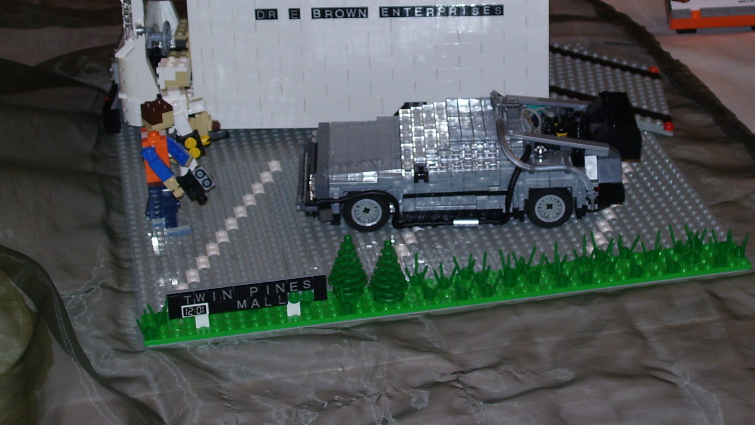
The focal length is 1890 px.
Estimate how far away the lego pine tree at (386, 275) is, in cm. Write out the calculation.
Edges: (384, 243), (404, 296)
Actual size ≈ 3.5 cm
Size in the image = sqrt((404 - 384)^2 + (296 - 243)^2) = 57 px
Depth = focal length * actual size / size in the image = 1890 * 3.5 / 57 = 116.1 cm
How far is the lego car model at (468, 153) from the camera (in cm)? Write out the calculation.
Edges: (300, 163), (639, 157)
Actual size ≈ 23.3 cm
Size in the image = sqrt((639 - 300)^2 + (163 - 157)^2) = 339 px
Depth = focal length * actual size / size in the image = 1890 * 23.3 / 339 = 129.9 cm
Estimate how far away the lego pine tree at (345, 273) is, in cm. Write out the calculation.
Edges: (346, 234), (349, 313)
Actual size ≈ 4.9 cm
Size in the image = sqrt((349 - 346)^2 + (313 - 234)^2) = 79 px
Depth = focal length * actual size / size in the image = 1890 * 4.9 / 79 = 117.2 cm
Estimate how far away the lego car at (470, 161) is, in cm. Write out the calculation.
Edges: (302, 163), (640, 157)
Actual size ≈ 23.3 cm
Size in the image = sqrt((640 - 302)^2 + (163 - 157)^2) = 338 px
Depth = focal length * actual size / size in the image = 1890 * 23.3 / 338 = 130.3 cm
